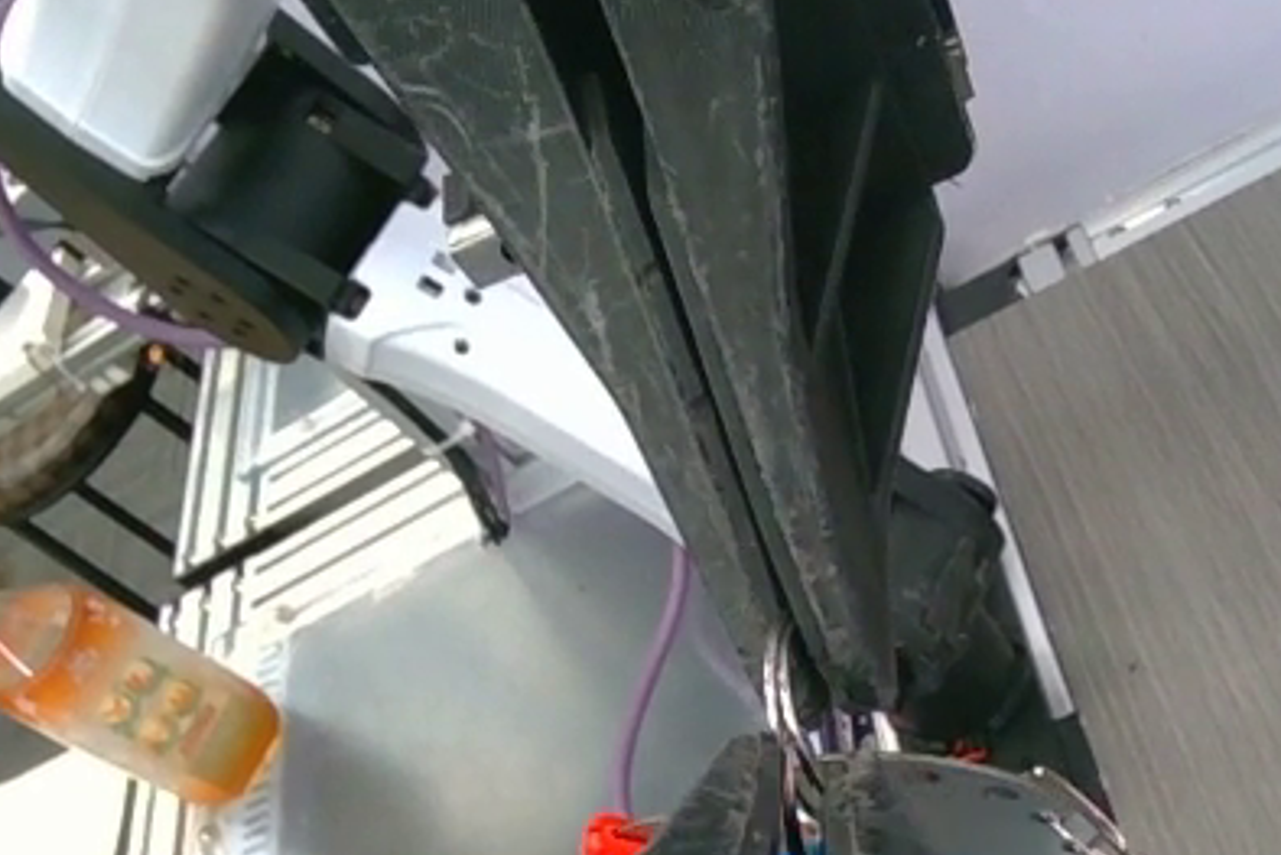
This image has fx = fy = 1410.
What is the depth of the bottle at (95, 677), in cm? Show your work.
Real size ≈ 7.8 cm
Opposite edges: (63, 742), (128, 611)
Size in the image = √((128 − 63)² + (742 − 611)²) = 146 px
Distance from the camera = focal length × real size / size in the image = 1410 × 7.8 / 146 = 75.3 cm
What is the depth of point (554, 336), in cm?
49.1
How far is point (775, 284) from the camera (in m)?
0.147
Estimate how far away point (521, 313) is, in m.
0.487
